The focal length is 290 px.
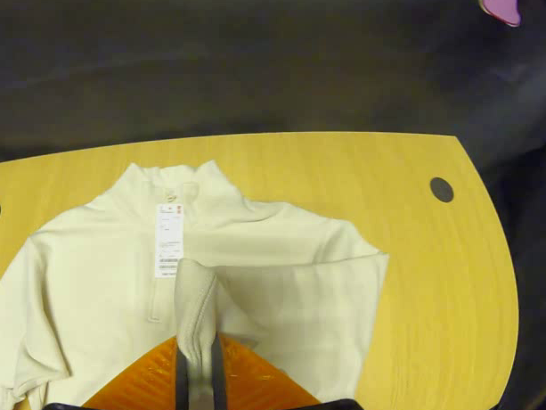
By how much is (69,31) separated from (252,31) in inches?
9.78

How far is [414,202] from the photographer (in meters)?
0.462

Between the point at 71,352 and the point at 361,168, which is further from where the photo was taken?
the point at 361,168

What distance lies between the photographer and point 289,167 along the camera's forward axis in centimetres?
47.3

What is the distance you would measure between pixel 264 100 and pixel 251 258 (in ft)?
0.933

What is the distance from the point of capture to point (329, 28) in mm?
316

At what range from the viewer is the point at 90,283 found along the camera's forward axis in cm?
30.5

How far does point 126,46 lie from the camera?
0.294m

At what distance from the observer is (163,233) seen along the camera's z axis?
366 millimetres

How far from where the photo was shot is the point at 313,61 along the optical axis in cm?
37.6

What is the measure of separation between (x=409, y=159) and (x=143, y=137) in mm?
517

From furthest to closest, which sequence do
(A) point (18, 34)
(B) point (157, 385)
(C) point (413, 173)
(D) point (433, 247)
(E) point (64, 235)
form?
1. (C) point (413, 173)
2. (D) point (433, 247)
3. (E) point (64, 235)
4. (A) point (18, 34)
5. (B) point (157, 385)

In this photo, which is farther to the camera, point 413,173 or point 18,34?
point 413,173

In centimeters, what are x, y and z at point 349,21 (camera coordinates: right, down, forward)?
(12.6, -27.8, 30.6)

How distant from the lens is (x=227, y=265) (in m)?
0.346

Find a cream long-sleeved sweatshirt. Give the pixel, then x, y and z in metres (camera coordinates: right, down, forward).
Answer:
[91,282], at (-0.233, 0.119, 0.306)

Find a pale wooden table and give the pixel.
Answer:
[456,300]

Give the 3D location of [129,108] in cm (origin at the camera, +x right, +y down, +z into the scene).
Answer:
(-22.7, -18.6, 40.2)

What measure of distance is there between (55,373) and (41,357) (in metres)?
0.033
